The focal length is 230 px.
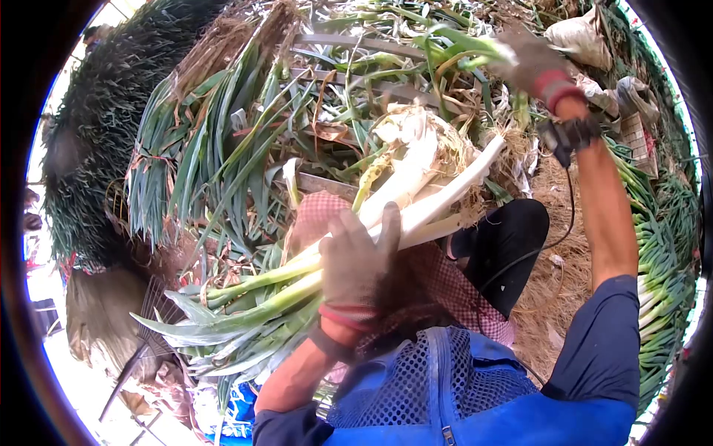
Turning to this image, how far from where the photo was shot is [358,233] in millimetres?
283

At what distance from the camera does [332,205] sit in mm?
350

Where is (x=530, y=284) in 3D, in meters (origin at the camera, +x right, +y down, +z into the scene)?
(0.596, 0.220, 0.685)

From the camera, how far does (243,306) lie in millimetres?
319

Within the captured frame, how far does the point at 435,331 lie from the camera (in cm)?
23.7

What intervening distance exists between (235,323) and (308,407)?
15.7 cm

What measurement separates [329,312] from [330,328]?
20mm

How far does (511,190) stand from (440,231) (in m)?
0.709

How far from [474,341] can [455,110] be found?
1.808ft

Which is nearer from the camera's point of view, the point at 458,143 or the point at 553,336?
the point at 458,143

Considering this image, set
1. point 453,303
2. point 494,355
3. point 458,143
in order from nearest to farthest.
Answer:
point 494,355
point 458,143
point 453,303

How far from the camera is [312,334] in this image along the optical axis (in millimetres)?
253

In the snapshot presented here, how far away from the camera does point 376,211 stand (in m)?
0.323

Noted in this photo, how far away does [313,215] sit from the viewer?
1.135 feet

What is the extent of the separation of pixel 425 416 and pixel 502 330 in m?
0.312

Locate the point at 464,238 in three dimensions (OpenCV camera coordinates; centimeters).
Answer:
(26.4, 3.4, 61.3)

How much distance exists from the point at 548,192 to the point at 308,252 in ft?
2.924

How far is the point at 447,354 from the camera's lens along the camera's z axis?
0.678ft

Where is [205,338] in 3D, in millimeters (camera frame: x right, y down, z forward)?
(-250, 168, 243)

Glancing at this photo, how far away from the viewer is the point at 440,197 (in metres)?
0.288

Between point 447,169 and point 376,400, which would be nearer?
point 376,400

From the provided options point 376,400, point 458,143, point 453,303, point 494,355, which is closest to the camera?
point 376,400

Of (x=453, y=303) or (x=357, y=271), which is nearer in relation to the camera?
(x=357, y=271)
